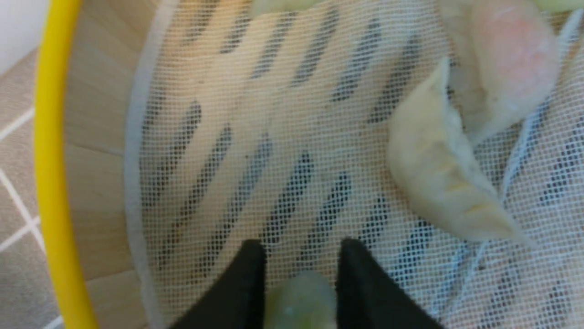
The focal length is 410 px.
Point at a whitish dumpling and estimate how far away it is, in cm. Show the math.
Location: (443, 183)
Edges: (400, 189), (473, 156)
Apparent size = √((473 - 400)² + (189 - 156)²) = 80 px
Physical size ≈ 2.1 cm
Depth = focal length × physical size / apparent size = 410 × 2.1 / 80 = 10.8 cm
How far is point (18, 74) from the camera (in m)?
0.170
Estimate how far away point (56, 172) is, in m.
0.091
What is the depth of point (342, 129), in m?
0.126
